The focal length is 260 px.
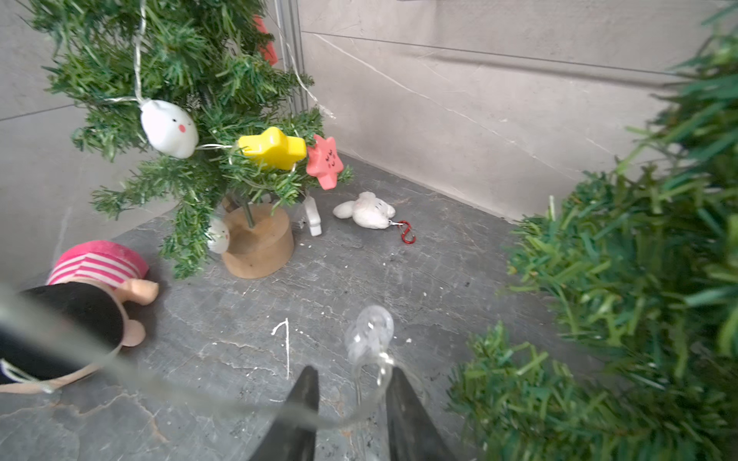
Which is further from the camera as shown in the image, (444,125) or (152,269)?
(444,125)

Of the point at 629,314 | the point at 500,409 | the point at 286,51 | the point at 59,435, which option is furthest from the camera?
the point at 286,51

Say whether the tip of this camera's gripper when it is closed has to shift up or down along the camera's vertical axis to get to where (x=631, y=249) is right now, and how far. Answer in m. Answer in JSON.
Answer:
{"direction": "up", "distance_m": 0.044}

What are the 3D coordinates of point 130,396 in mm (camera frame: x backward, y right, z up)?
(-268, -233, -160)

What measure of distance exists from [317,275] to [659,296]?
0.33m

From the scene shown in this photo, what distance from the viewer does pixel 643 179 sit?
10.2 centimetres

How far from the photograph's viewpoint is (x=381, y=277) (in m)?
0.37

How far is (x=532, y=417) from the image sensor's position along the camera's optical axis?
112mm

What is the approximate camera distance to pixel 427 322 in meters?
0.32

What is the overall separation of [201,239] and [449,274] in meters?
0.31

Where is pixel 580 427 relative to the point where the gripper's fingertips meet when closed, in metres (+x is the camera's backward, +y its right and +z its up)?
(-0.010, 0.091, -0.024)

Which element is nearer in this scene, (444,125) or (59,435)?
(59,435)

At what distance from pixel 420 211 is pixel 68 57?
0.44 metres

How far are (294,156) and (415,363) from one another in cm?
24.1

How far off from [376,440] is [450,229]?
1.007 feet

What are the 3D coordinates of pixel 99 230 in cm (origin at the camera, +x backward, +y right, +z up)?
(-47.5, -47.2, 0.0)

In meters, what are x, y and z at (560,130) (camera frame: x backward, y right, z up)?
(-0.376, 0.300, 0.137)

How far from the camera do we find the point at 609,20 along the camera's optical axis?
0.30m

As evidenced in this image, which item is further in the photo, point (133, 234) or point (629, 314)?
point (133, 234)

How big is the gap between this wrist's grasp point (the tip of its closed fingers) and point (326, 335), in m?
0.23

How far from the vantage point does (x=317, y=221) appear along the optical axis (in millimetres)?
393

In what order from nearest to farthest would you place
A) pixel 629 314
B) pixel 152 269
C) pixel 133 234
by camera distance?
pixel 629 314
pixel 152 269
pixel 133 234

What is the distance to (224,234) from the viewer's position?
306 mm

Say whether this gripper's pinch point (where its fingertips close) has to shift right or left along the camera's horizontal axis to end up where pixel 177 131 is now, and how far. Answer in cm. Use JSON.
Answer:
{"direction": "left", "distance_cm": 13.6}

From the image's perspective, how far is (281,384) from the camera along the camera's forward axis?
274 mm

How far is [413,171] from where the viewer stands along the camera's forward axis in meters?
0.57

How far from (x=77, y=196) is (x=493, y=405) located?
635mm
